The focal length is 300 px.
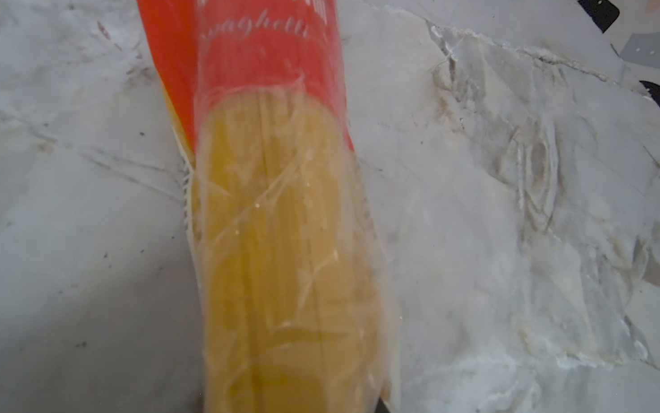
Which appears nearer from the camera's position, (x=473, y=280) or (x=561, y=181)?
(x=473, y=280)

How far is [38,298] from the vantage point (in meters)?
0.086

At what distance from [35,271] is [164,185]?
0.048 meters

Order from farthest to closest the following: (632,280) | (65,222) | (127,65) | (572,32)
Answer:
(572,32)
(632,280)
(127,65)
(65,222)

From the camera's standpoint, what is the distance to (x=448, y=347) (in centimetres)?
12.6

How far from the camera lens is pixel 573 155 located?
193 mm

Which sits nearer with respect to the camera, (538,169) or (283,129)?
(283,129)

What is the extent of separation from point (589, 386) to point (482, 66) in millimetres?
165

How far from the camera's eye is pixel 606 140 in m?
0.208

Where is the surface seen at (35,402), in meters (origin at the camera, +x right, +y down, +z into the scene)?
(-0.088, 0.054, 0.077)

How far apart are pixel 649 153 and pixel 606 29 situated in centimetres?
14.9

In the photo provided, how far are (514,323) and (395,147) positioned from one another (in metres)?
0.093

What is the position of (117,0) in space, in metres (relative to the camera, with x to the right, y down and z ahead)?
(-0.095, -0.085, 0.134)

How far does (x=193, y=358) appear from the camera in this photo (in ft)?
0.307

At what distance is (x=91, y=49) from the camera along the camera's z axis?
12.2cm

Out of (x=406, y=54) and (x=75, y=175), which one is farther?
(x=406, y=54)

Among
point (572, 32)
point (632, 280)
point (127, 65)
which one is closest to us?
point (127, 65)

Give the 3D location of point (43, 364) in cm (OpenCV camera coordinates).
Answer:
(-8.8, 4.5, 8.1)

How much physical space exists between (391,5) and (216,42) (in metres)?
0.146

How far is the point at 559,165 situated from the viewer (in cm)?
18.6

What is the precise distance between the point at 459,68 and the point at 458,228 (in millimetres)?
94

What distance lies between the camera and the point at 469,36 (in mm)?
202

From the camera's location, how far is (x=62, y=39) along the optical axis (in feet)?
0.393
